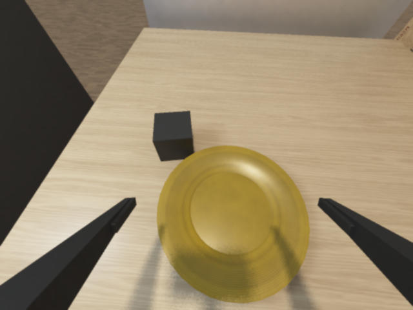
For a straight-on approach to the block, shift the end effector 2.2 inches to the left and 0.5 inches up.
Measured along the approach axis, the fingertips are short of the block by 4.8 inches.
